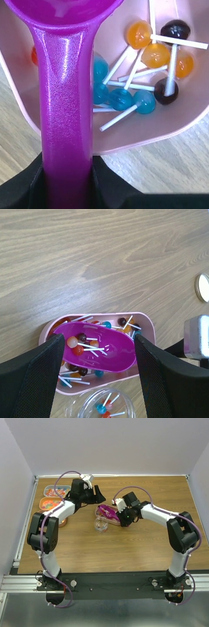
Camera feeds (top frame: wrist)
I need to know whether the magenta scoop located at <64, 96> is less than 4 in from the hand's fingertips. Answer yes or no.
yes
